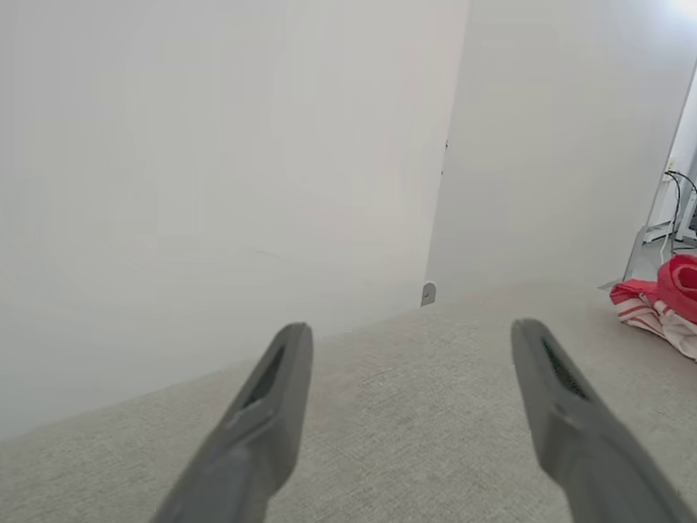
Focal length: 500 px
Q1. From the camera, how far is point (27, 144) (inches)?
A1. 14.0

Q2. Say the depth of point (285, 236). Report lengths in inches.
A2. 20.4

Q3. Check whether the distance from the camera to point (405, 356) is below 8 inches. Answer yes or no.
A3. No.

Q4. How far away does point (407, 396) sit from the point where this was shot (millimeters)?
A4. 308

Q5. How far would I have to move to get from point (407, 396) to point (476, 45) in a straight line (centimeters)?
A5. 53.2

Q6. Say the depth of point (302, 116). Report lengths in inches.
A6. 19.0

